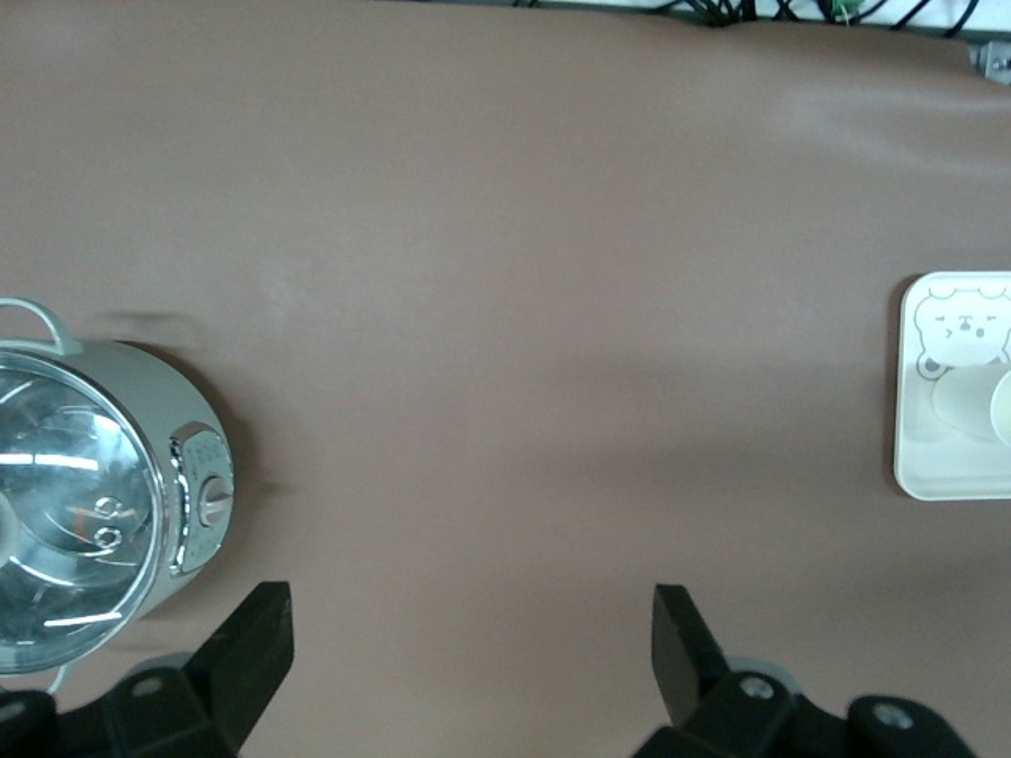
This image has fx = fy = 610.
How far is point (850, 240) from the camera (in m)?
0.58
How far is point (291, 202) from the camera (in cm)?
55.9
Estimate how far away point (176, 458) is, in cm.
46.1
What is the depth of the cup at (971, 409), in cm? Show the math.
Real size: about 6.1 cm
Edges: (971, 367), (971, 433)
Size in pixels = 433 - 367 = 66 px
Distance from the camera = focal length * real size / size in pixels = 610 * 6.1 / 66 = 56.4 cm
